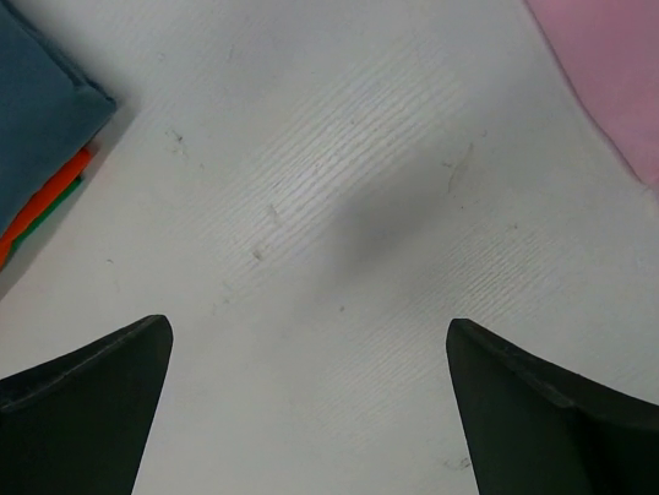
Could you estimate how far the spot at (511, 121) is from the camera? (in cm)
27cm
So which is further, the spot at (47, 170) or the spot at (540, 482)?
the spot at (47, 170)
what's the real distance the spot at (550, 322) to the spot at (205, 52)
(in cm)
26cm
what depth is the spot at (553, 349) at
(in cm)
28cm
What's the camera's distance to the spot at (205, 52)? (in cm)
28cm
camera to the spot at (107, 112) distance pls
(in cm)
27cm
Does the spot at (550, 322) lie beyond 70cm of the camera?
no
The spot at (107, 112) and the spot at (553, 349): distance? (in cm)
29cm
